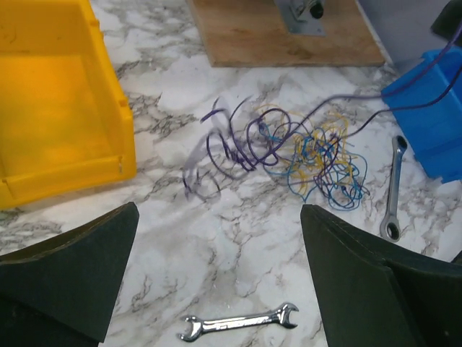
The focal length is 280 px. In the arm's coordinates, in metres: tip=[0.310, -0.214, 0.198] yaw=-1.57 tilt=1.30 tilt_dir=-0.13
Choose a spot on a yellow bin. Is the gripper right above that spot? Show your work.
Yellow bin: pixel (66, 117)
Spot straight below the gripper: (154, 254)
Offset right in the picture ≈ -0.110 m
Offset up in the picture ≈ 0.137 m
Picture right, in the arm's axes = (cos(yaw), sin(yaw)) = (cos(-1.57), sin(-1.57)) = (0.001, -1.000)
Picture up, in the arm's axes = (-sin(yaw), cos(yaw)) = (1.000, 0.001)
Move = offset right × picture right + offset up × picture up = -0.110 × (0.001, -1.000) + 0.137 × (1.000, 0.001) = (0.137, 0.110) m
Goal = tip + move = (0.310, -0.214) + (0.137, 0.110) = (0.447, -0.104) m
Distance to move = √(0.137² + 0.110²) = 0.176 m
Lined up (within 0.02 m)? 0.176 ≥ 0.02, so no
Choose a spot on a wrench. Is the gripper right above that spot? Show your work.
Wrench: pixel (201, 327)
Spot straight below the gripper: (154, 254)
Offset right in the picture ≈ 0.055 m
Offset up in the picture ≈ -0.072 m
Picture right, in the arm's axes = (cos(yaw), sin(yaw)) = (cos(-1.57), sin(-1.57)) = (0.001, -1.000)
Picture up, in the arm's axes = (-sin(yaw), cos(yaw)) = (1.000, 0.001)
Move = offset right × picture right + offset up × picture up = 0.055 × (0.001, -1.000) + (-0.072) × (1.000, 0.001) = (-0.072, -0.055) m
Goal = tip + move = (0.310, -0.214) + (-0.072, -0.055) = (0.238, -0.269) m
Distance to move = √((-0.072)² + (-0.055)²) = 0.091 m
Lined up (within 0.02 m)? 0.091 ≥ 0.02, so no
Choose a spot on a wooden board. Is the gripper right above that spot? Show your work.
Wooden board: pixel (244, 32)
Spot straight below the gripper: (154, 254)
Offset right in the picture ≈ 0.103 m
Offset up in the picture ≈ 0.352 m
Picture right, in the arm's axes = (cos(yaw), sin(yaw)) = (cos(-1.57), sin(-1.57)) = (0.001, -1.000)
Picture up, in the arm's axes = (-sin(yaw), cos(yaw)) = (1.000, 0.001)
Move = offset right × picture right + offset up × picture up = 0.103 × (0.001, -1.000) + 0.352 × (1.000, 0.001) = (0.352, -0.103) m
Goal = tip + move = (0.310, -0.214) + (0.352, -0.103) = (0.662, -0.317) m
Distance to move = √(0.352² + (-0.103)²) = 0.367 m
Lined up (within 0.02 m)? 0.367 ≥ 0.02, so no
